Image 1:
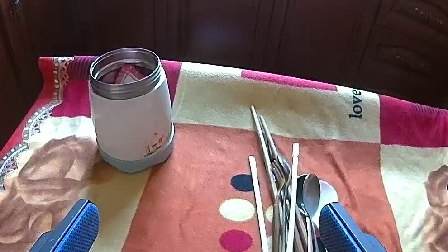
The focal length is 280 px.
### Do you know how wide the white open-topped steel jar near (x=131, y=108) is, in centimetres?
approx. 9.4 cm

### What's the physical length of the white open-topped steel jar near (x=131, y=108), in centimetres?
approx. 15.2 cm

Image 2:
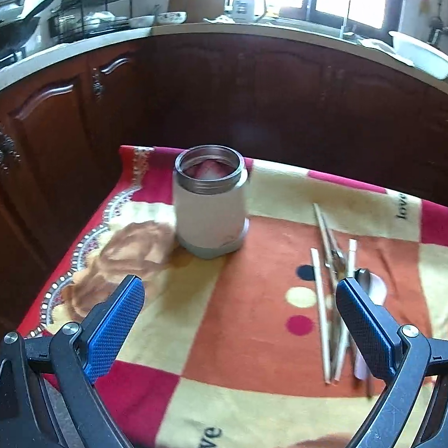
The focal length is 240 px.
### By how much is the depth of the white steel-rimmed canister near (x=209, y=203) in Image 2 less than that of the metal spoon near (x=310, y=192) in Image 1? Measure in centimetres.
4.8 cm

